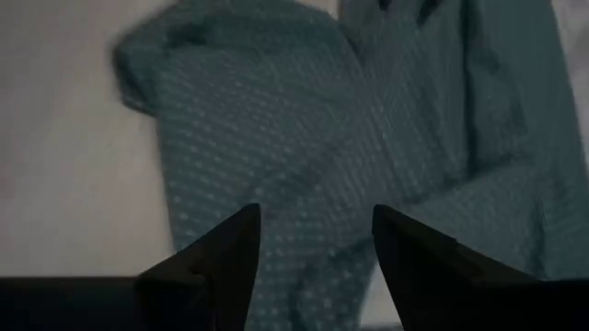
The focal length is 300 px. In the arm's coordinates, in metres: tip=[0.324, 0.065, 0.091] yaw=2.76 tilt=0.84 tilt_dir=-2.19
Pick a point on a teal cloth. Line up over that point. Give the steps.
Teal cloth: pixel (398, 107)
Where the gripper would land: (281, 257)
Gap right in the picture ~ 0.096 m
Gap up in the picture ~ 0.126 m
Picture right, in the arm's axes = (cos(yaw), sin(yaw)) = (cos(2.76), sin(2.76)) = (-0.928, 0.372)
Picture up, in the arm's axes = (-sin(yaw), cos(yaw)) = (-0.372, -0.928)
Move = gap right * picture right + gap up * picture up = 0.096 * (-0.928, 0.372) + 0.126 * (-0.372, -0.928) = (-0.136, -0.081) m
New position = tip + move = (0.324, 0.065) + (-0.136, -0.081) = (0.188, -0.016) m
Distance to move = sqrt((-0.136)**2 + (-0.081)**2) = 0.158 m
Lined up already (within 0.02 m)? 0.158 >= 0.02, so no
